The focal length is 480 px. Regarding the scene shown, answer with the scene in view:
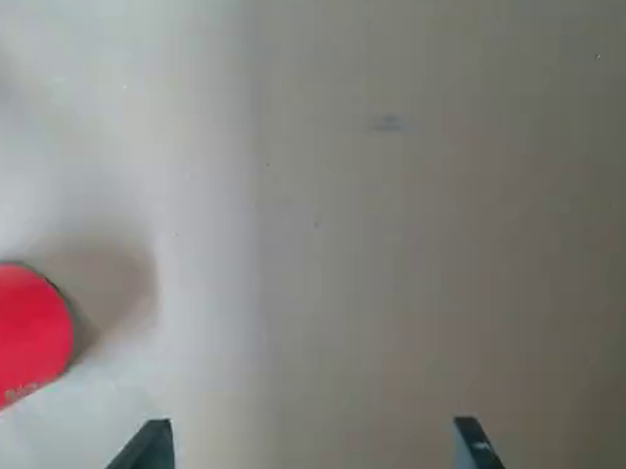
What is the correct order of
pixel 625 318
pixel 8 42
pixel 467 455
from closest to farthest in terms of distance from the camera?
pixel 467 455, pixel 625 318, pixel 8 42

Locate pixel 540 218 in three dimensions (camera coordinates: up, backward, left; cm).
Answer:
(2.0, -60.8, -29.7)

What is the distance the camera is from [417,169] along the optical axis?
0.619m

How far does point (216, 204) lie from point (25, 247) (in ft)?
0.902

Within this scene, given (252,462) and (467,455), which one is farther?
(252,462)

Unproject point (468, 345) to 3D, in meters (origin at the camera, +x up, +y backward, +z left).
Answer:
(-0.150, -0.632, -0.211)

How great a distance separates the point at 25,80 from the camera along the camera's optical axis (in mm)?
660

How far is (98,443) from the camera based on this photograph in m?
0.697

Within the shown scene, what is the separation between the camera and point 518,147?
604mm

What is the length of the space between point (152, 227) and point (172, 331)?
0.146 metres

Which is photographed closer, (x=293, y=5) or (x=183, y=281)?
(x=293, y=5)

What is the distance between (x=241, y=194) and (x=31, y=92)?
0.307 metres

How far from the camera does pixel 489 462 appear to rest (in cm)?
11.0

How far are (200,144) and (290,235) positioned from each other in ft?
0.545

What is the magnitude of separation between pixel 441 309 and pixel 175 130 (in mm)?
423

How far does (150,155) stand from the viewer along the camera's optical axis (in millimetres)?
652

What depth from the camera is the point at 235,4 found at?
0.625m

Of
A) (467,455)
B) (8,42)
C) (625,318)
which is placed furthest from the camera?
(8,42)

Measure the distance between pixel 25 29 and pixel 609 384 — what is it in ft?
2.968

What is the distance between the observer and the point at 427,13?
0.602 m

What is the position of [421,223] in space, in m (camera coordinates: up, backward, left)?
(0.014, -0.625, -0.143)

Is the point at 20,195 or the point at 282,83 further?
the point at 20,195

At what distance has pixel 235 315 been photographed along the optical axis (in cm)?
66.0
